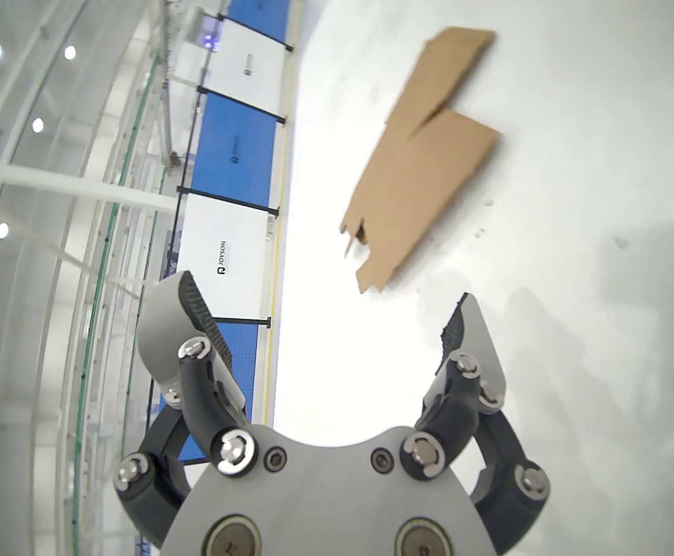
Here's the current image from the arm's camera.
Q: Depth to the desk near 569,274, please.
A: It's roughly 12.5 cm from the lens.
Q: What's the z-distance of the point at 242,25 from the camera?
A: Its depth is about 319.5 cm.
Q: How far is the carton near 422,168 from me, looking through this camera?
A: Its depth is about 20.8 cm.
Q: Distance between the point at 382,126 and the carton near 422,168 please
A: Just about 12.2 cm.
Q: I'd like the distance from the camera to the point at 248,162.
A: 304.8 cm, roughly.
